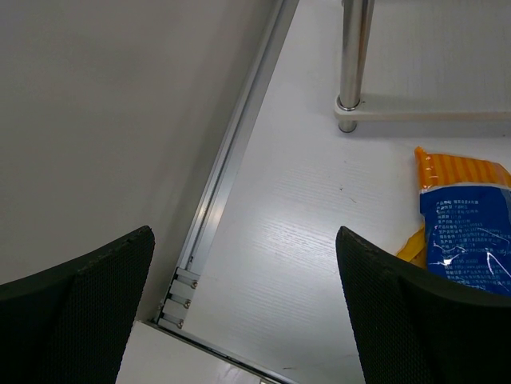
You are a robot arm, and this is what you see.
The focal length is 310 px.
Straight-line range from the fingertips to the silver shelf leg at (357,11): 22.1 cm.
